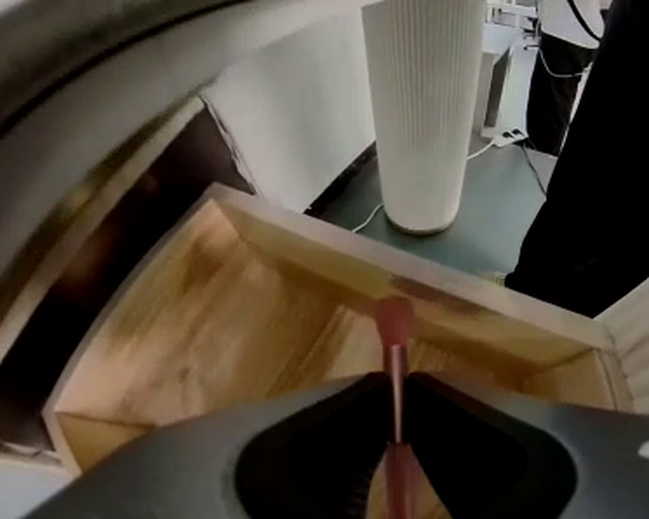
**Question:** Which of point (350, 145) or point (435, 138) is the shorter distance from the camera?
**Answer:** Point (435, 138).

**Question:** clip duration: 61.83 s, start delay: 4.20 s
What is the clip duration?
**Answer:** 61.83 s

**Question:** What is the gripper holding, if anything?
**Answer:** It is holding a pinkish-red makeup brush or similar slim tool with a rounded tip.

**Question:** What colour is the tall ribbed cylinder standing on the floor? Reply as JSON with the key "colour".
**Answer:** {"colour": "white"}

**Question:** Give me the range from the camera to the spot @ (362, 202).
**Answer:** Approximately 39.7 inches.

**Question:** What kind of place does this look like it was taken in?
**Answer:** An indoor room

